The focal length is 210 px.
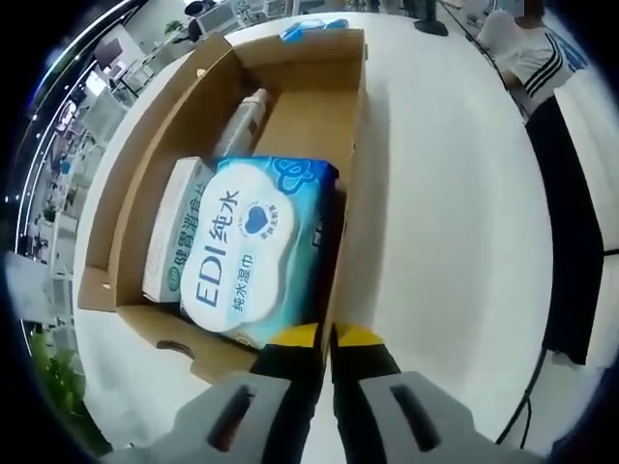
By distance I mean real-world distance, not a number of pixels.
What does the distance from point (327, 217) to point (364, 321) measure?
0.087 metres

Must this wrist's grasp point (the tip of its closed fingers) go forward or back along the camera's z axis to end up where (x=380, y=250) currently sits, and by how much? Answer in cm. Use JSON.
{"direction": "forward", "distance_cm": 3.7}

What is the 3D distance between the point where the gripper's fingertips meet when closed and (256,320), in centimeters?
3.9

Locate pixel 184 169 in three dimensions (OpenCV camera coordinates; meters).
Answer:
(-0.109, -0.053, 0.130)

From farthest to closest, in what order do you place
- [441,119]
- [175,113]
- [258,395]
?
[441,119] > [175,113] > [258,395]

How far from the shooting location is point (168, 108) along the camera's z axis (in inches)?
8.16

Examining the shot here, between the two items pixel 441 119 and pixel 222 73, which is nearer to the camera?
pixel 222 73

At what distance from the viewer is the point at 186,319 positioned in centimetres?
12.0

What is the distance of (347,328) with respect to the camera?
0.093 m

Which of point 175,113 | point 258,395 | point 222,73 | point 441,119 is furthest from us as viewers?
point 441,119

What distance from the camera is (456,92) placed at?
0.188 meters

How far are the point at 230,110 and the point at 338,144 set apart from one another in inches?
5.07

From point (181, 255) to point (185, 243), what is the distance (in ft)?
0.034

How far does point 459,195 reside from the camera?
0.159 m

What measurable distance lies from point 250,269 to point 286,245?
0.025 meters

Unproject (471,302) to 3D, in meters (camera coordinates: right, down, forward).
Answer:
(0.132, 0.058, 0.137)

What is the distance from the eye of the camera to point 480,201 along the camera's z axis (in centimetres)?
15.4

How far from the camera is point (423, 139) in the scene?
178mm

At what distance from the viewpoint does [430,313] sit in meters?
0.142

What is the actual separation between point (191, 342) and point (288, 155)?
0.180m

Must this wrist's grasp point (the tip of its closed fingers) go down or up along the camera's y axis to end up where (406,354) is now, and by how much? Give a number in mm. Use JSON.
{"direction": "down", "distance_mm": 47}

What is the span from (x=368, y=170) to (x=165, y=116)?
0.311 meters

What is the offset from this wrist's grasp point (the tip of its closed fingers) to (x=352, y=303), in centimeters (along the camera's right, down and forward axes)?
(2.8, 0.3, 3.1)

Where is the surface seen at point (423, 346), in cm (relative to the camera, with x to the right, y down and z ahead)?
(8.5, 9.2, 13.7)

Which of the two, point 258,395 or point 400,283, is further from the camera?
point 400,283

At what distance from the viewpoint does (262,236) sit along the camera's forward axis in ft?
0.364
